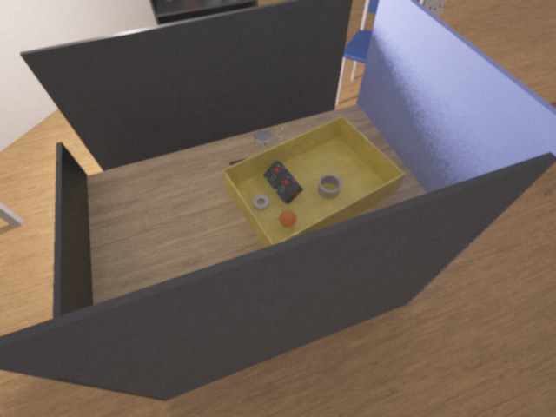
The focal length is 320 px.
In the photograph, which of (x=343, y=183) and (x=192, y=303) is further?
(x=343, y=183)

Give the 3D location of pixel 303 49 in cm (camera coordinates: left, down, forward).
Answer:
(-12.6, -78.4, 159.2)

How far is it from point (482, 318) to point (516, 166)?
1.325 metres

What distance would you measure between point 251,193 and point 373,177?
53.0 centimetres

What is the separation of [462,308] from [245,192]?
1407 mm

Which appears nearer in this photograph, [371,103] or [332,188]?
[332,188]

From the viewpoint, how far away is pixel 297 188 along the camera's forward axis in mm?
1278

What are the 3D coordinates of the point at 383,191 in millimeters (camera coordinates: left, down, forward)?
(-414, -66, 1270)

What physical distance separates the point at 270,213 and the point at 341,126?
1.768 feet

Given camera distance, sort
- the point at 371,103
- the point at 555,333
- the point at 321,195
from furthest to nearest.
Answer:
1. the point at 555,333
2. the point at 371,103
3. the point at 321,195

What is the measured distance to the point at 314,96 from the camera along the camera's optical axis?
1860 millimetres

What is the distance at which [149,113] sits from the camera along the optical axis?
1.575 meters

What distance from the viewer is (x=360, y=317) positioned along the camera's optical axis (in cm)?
164.6

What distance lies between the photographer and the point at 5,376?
65.44 inches

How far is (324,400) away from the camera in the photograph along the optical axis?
1583mm

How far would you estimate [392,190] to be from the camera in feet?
4.315

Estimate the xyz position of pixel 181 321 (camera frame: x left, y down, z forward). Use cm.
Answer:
(24.2, 28.4, 81.0)

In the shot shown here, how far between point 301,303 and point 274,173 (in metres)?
0.551

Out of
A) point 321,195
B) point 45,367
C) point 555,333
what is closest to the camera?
point 45,367

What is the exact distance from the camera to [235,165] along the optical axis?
1301 mm

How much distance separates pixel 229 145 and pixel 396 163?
30.26 inches

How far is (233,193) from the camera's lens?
1.301 metres
